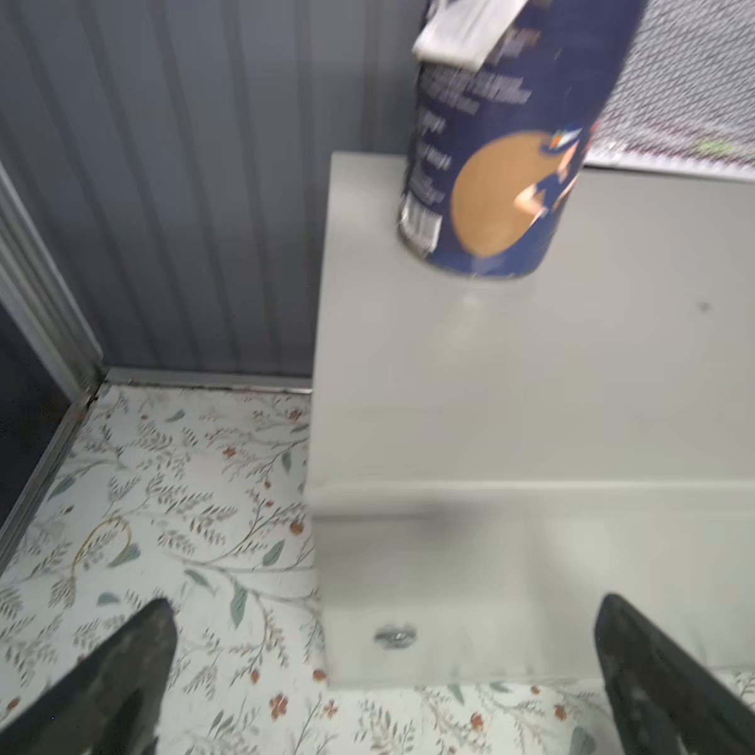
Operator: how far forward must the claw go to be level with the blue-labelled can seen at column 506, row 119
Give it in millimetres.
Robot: 95 mm
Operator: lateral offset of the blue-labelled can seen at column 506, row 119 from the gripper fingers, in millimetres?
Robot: right by 41 mm
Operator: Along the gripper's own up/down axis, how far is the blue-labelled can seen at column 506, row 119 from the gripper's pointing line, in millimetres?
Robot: up by 96 mm
